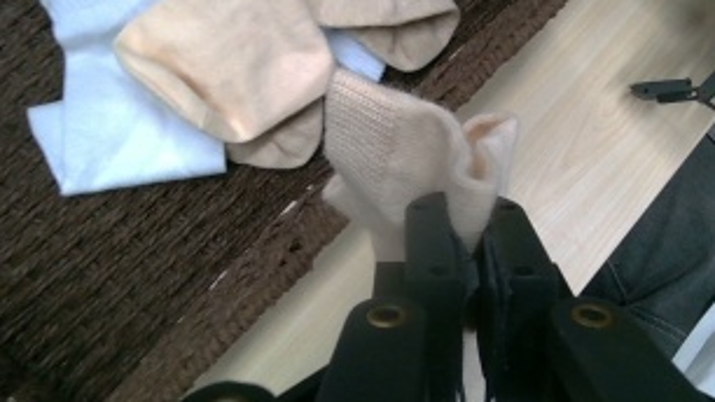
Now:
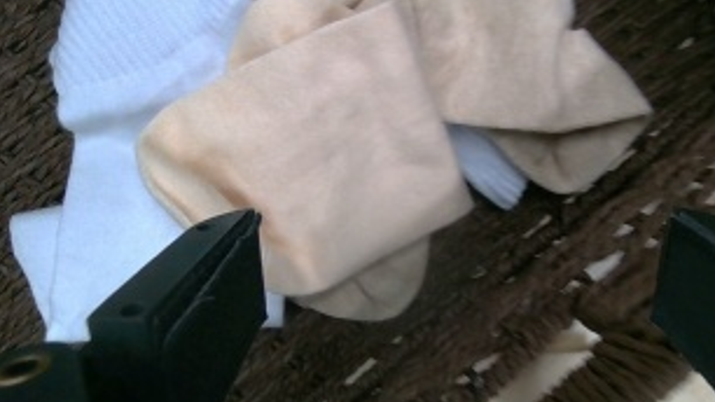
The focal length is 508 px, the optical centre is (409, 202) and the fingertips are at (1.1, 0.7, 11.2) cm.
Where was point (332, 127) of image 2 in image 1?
[242, 27]
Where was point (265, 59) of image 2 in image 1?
out of view
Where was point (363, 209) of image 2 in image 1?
[270, 82]
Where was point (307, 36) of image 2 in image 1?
out of view
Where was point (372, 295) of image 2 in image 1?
[286, 150]
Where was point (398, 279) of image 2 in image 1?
[302, 137]
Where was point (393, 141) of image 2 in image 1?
[285, 35]
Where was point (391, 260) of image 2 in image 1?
[296, 124]
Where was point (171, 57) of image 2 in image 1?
out of view
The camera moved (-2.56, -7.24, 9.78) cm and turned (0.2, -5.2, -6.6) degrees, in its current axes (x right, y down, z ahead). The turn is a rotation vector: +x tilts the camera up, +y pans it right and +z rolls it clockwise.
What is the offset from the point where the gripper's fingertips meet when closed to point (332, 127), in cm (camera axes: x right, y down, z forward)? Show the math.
Match in image 1: (242, 27)
Lens distortion: small
With the camera's turn undone = (242, 27) rotated by (-0.2, 5.2, 6.6) degrees = (312, 18)
Shift in y = 18 - 127 = -109 px
Pixels from centre = 18 - 202 = -184 px
Depth = (focal length · move down - pixels from centre · move ahead) / shift = (508 · (-7.24) - (-184) · 9.78) / (-109) = (-3677.92 - (-1799.52)) / (-109) = -1878.4 / (-109) = 17.2 cm
Right of the camera = (x - centre x) · depth / focal length = (332 - 409) · 17.2 / 508 = -2.6 cm
Down from the camera = (y - centre y) · depth / focal length = (127 - 202) · 17.2 / 508 = -2.5 cm
Offset = (right, down, depth) - fingertips = (-2.6, -2.5, 17.2) - (1.1, 0.7, 11.2) = (-3.7, -3.2, 6.0) cm
Would the fingertips close on that exact spot? no
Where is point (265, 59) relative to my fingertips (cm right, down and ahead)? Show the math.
Match in image 1: out of view, so can't triangulate
Depth ≈ 16.0 cm
Right of the camera = (x - centre x) · depth / focal length = (265 - 409) · 16.0 / 508 = -4.5 cm
Down from the camera = (y - centre y) · depth / focal length = (59 - 202) · 16.0 / 508 = -4.5 cm
Offset = (right, down, depth) - fingertips = (-4.5, -4.5, 16.0) - (1.1, 0.7, 11.2) = (-5.6, -5.2, 4.8) cm
Would the fingertips close on that exact spot? no
